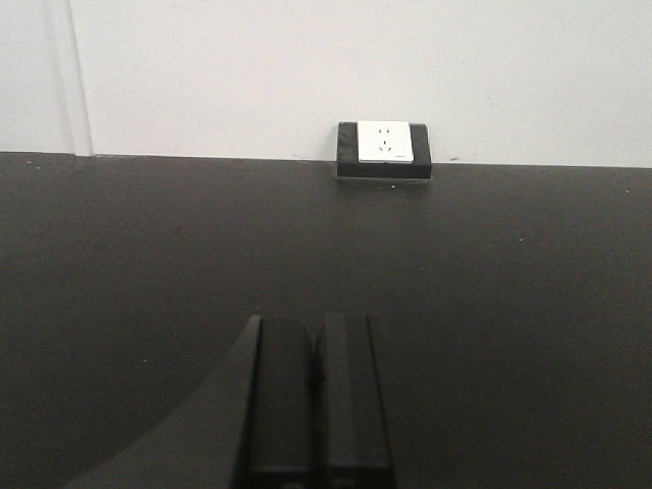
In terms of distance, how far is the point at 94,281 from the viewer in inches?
18.82

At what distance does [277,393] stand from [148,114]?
0.812 m

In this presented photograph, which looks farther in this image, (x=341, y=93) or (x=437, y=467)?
(x=341, y=93)

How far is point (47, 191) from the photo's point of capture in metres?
0.691

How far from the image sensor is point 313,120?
82.7 centimetres

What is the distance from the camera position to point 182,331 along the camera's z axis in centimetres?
41.0

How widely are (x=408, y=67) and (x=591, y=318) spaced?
486 millimetres

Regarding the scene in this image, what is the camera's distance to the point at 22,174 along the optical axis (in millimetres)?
752

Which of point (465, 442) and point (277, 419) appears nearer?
point (277, 419)

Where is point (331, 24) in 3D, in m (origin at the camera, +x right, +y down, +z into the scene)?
(0.025, -0.300, 0.766)

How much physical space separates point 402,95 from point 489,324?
47.6 centimetres

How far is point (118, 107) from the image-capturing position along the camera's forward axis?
823 millimetres

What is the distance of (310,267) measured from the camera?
51.3 centimetres

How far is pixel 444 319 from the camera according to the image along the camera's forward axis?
0.435 m

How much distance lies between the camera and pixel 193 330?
410 mm

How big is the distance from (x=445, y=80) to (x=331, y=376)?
2.543 feet

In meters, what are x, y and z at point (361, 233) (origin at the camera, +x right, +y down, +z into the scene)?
(0.054, 0.014, 0.592)

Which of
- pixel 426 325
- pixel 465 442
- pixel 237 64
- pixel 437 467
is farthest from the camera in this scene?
pixel 237 64

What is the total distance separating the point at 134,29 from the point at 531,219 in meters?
0.638

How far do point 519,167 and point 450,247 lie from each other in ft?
1.171

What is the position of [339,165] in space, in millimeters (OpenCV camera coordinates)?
(38, -87, 771)

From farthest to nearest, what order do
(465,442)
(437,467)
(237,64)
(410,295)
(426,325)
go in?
(237,64)
(410,295)
(426,325)
(465,442)
(437,467)

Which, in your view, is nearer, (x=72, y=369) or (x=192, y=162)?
(x=72, y=369)
